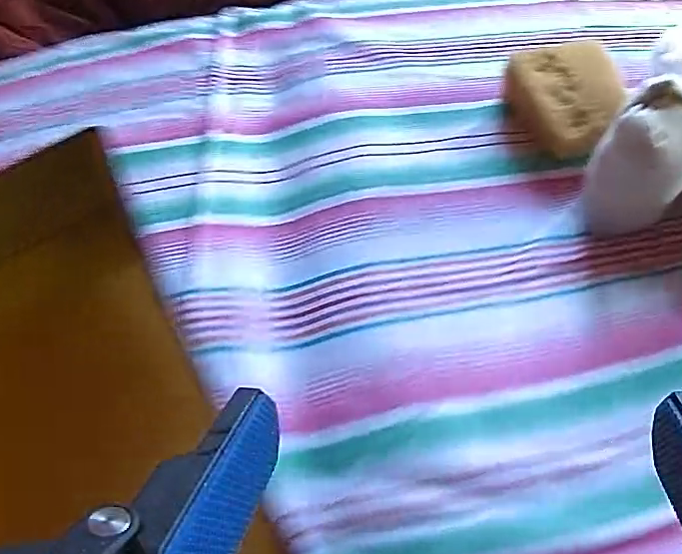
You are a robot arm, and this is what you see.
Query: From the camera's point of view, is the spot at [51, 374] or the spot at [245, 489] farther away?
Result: The spot at [51, 374]
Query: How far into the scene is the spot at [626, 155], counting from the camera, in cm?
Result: Around 23.3 cm
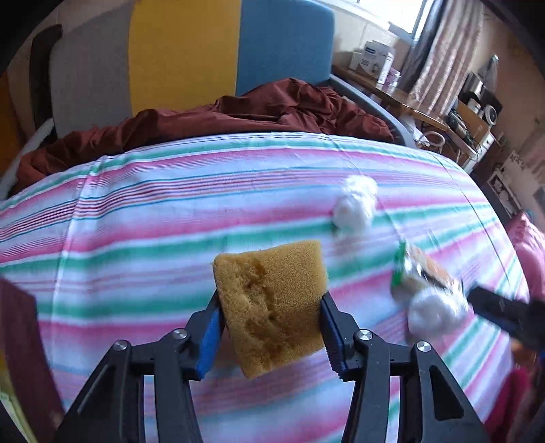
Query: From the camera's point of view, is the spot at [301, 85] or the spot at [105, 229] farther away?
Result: The spot at [301, 85]
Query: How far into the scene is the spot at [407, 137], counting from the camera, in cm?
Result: Around 45.3 cm
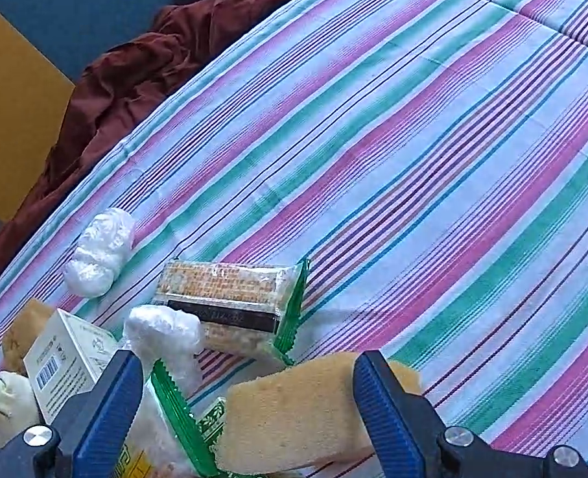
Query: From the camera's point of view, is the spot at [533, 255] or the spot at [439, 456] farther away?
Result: The spot at [533, 255]
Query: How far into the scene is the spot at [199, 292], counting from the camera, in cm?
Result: Around 22.5 cm
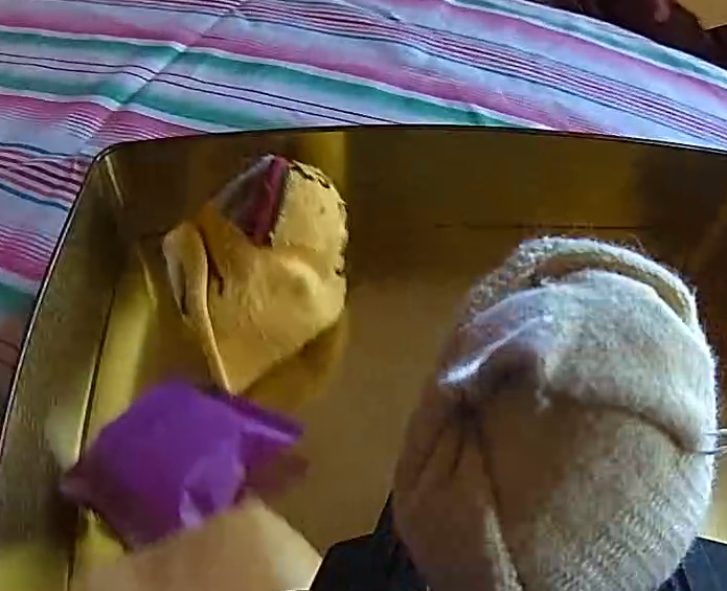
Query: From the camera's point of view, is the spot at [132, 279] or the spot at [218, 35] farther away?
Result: The spot at [218, 35]
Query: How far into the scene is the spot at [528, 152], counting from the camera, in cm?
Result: Around 24.0 cm
